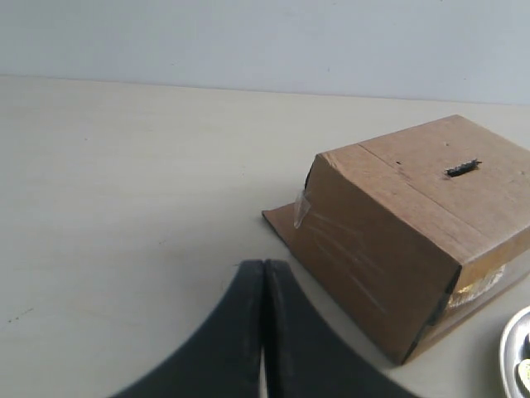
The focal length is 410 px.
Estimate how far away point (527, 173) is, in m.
0.337
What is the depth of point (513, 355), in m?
0.310
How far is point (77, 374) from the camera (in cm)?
26.9
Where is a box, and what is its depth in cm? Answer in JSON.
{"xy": [414, 240], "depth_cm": 26.2}
